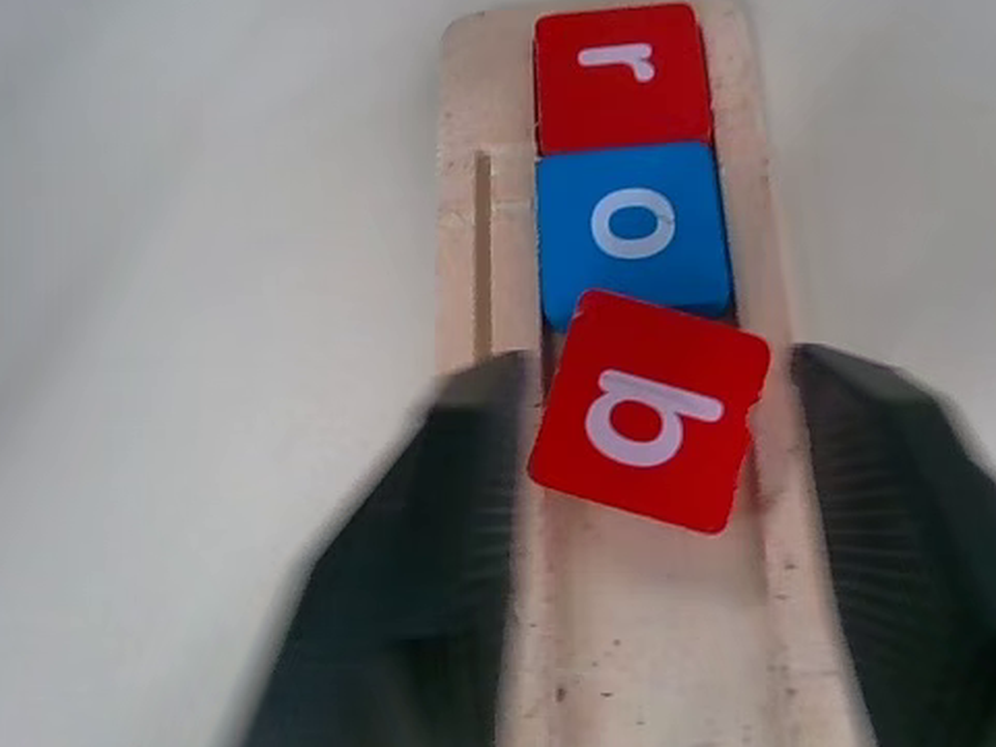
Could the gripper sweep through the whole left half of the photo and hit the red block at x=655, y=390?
No.
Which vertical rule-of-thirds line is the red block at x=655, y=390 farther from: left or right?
Left.
